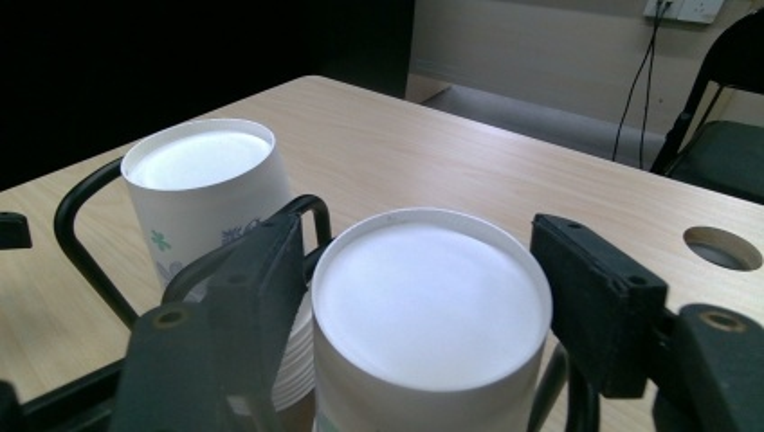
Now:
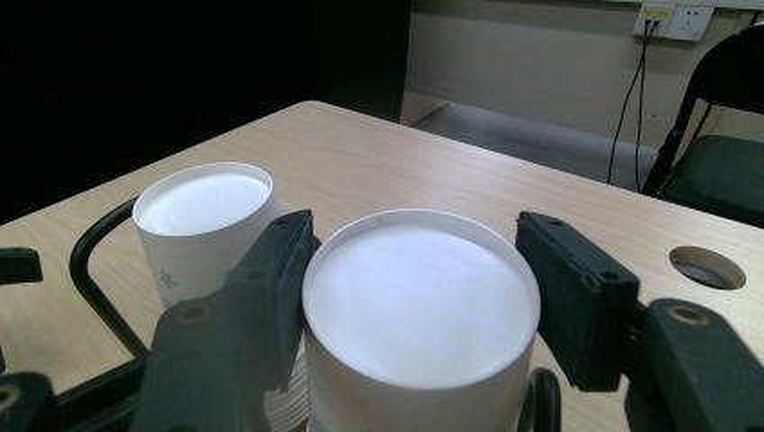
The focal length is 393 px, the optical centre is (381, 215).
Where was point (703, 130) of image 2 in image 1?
[711, 116]
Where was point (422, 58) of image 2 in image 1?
[426, 38]
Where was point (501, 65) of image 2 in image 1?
[507, 46]
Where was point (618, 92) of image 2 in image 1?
[626, 76]
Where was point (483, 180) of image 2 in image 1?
[490, 157]
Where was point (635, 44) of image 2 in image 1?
[645, 25]
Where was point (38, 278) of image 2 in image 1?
[27, 244]
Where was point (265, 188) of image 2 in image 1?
[266, 145]
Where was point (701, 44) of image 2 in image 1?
[714, 26]
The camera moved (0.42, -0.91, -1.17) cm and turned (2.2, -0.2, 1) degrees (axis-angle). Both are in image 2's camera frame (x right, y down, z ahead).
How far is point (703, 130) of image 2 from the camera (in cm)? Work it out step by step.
Same point in image 1: (711, 116)
Lens distortion: small
With the camera's turn undone = (711, 116) rotated by (-2.2, 0.2, -1) degrees = (709, 126)
Disparity in x = 709 - 703 = 6 px, too small to triangulate
Depth by eye ~ 115.4 cm
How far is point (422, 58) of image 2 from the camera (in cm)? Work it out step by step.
Same point in image 1: (426, 38)
Lens distortion: small
With the camera's turn undone = (426, 38) rotated by (-2.2, 0.2, -1) degrees = (424, 55)
Disparity in y = 55 - 58 = -3 px, too small to triangulate
Depth by eye ~ 162.5 cm
